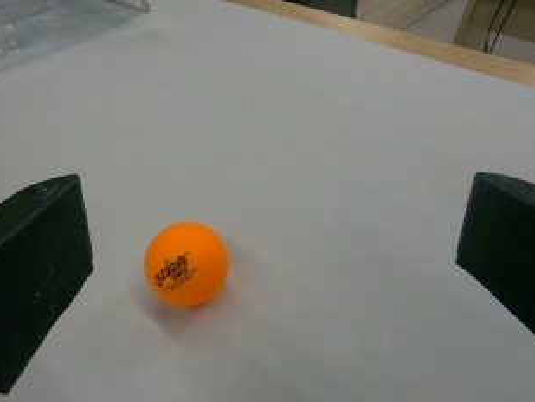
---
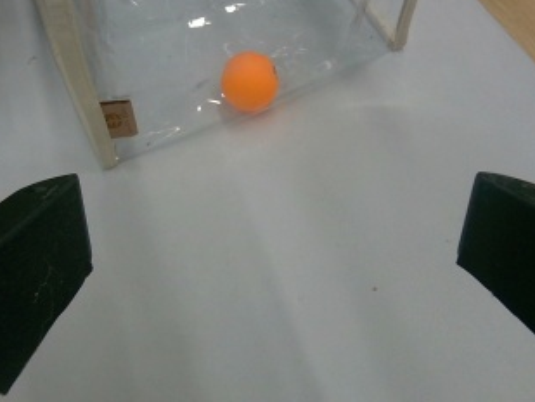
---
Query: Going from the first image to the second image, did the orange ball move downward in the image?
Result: no
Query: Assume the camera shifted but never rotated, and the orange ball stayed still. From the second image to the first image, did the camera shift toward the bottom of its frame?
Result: no
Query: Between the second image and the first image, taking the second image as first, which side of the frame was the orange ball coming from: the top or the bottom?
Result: the top
